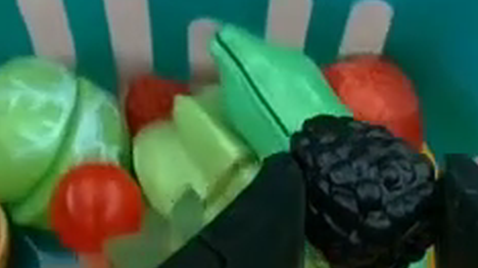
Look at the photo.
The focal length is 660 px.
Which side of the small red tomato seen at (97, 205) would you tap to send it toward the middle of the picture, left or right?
left

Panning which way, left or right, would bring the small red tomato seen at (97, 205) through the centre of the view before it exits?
left

